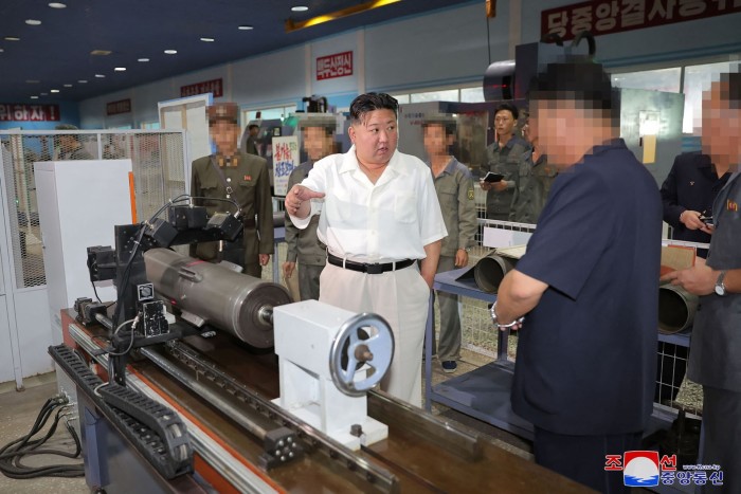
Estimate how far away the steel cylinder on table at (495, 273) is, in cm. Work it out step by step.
Endpoints: (501, 255), (479, 288)
Physical size ≈ 18.5 cm
Apparent size = √((501 − 479)² + (288 − 255)²) = 40 px
Focal length ≈ 570 px
Distance = focal length × physical size ÷ apparent size = 570 × 18.5 ÷ 40 = 263.6 cm
